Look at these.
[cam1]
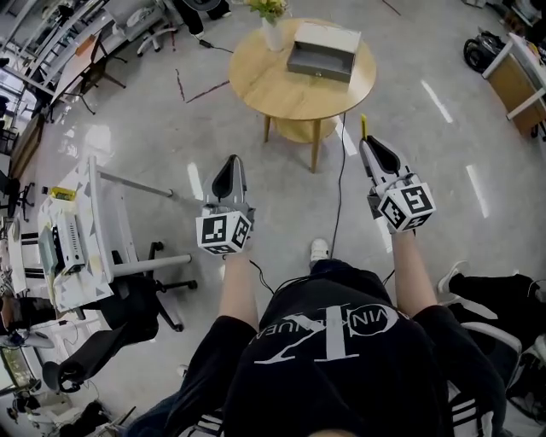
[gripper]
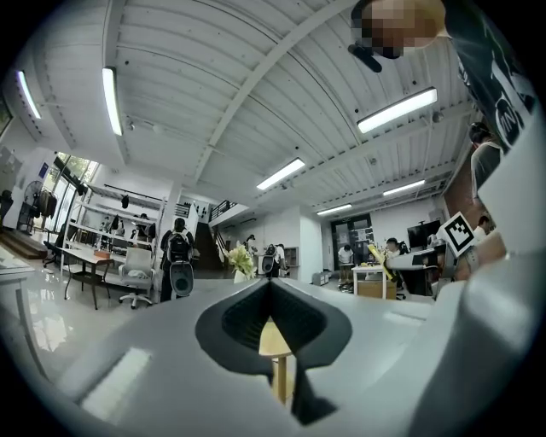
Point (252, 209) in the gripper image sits 483 cm from the camera.
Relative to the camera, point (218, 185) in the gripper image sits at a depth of 380 cm.
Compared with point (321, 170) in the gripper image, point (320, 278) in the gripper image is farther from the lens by 157 cm.
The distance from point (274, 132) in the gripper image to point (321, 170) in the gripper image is 135 cm.
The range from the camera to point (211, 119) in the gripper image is 171 cm.
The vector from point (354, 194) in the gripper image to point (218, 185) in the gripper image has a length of 462 cm.
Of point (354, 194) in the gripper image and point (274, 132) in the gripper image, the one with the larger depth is point (354, 194) in the gripper image.
